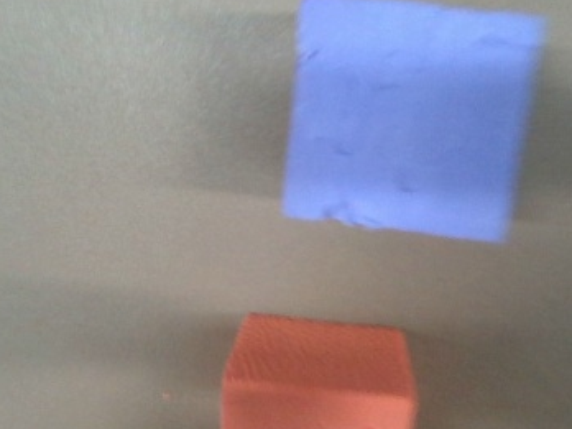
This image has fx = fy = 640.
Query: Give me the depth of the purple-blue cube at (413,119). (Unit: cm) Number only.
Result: 16.9
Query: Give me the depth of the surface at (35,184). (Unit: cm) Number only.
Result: 24.0
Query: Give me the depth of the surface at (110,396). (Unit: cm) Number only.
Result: 25.6
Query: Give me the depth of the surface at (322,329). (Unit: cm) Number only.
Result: 23.6
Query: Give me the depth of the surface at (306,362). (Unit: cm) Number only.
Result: 20.6
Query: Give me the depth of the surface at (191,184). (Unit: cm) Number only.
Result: 23.6
